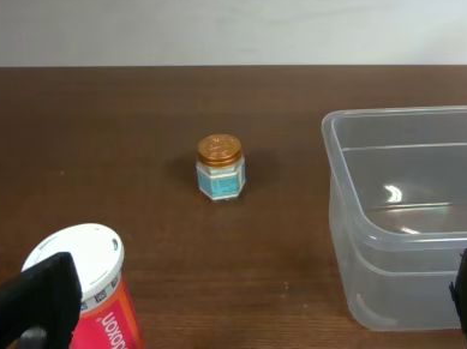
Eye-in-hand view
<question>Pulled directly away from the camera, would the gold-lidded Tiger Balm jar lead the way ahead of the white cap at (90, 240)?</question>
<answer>yes</answer>
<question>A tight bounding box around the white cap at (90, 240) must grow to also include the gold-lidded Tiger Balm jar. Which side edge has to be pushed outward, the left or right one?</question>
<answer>right</answer>
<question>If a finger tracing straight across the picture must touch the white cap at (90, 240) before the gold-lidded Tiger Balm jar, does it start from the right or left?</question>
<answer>left</answer>
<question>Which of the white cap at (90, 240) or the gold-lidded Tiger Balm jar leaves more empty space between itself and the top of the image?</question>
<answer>the white cap</answer>
